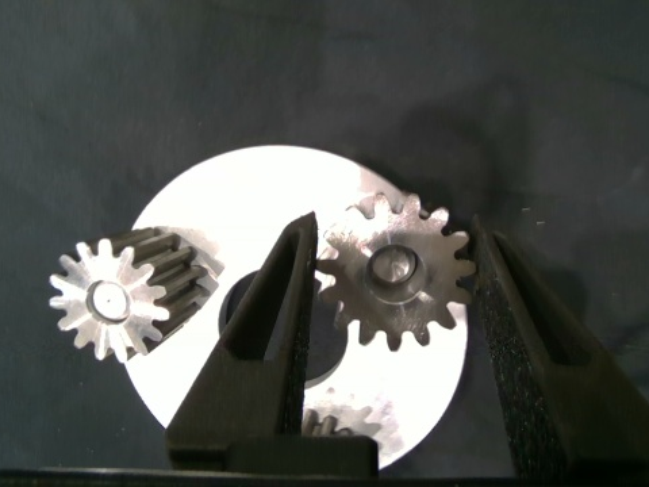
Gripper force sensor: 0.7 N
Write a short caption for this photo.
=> Robot gripper reaching around a metal gear
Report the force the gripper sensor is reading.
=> The gripper force sensor reads 0.7 N.
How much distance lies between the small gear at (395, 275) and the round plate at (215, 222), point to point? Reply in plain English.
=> I'd say 0.076 metres.
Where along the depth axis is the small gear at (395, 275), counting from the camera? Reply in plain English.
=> Depth: 0.115 metres.
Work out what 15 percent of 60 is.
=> 15 percent of 60 is 9.
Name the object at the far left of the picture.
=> A long-toothed metal gear
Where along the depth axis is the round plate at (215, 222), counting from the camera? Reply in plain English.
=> Somewhere near 0.162 metres.
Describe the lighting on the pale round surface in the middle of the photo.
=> It is brightly lit and looks overexposed, while the surroundings are dark.
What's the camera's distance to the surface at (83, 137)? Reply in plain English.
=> It's roughly 0.176 metres from the lens.
